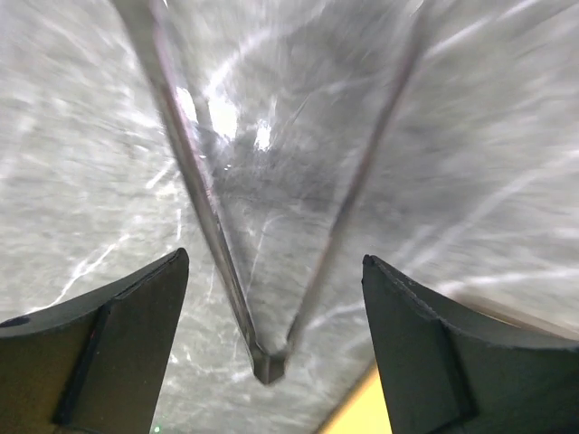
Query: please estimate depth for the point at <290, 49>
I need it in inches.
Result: It's about 5.9in away.
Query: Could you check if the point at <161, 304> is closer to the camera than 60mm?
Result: No.
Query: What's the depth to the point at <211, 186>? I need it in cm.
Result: It's roughly 18.6cm from the lens.
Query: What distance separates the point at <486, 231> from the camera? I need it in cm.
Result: 18.5cm or so.
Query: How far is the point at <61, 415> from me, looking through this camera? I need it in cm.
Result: Maybe 7.2cm.
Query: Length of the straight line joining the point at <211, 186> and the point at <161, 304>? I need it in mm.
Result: roughly 80mm
